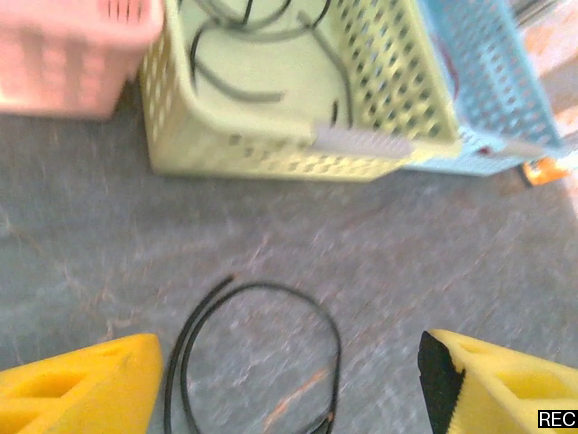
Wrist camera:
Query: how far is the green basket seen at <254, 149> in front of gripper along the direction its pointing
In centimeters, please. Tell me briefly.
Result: Estimated 12.0 centimetres.
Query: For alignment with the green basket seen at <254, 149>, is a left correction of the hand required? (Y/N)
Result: Y
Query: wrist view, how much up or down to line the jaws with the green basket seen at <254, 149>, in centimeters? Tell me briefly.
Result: 2.1 centimetres up.
